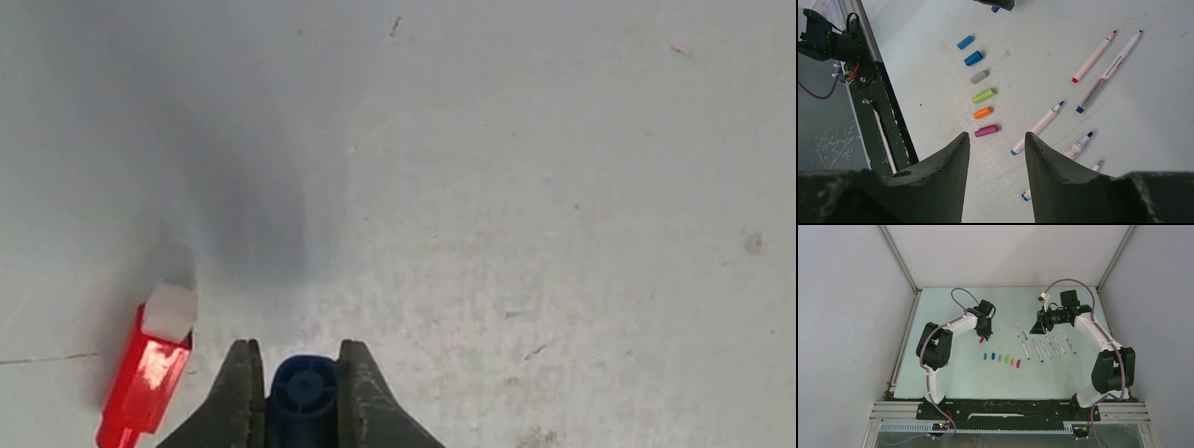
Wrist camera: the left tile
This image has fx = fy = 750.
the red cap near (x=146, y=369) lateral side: left
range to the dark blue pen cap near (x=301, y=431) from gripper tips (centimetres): 2.8
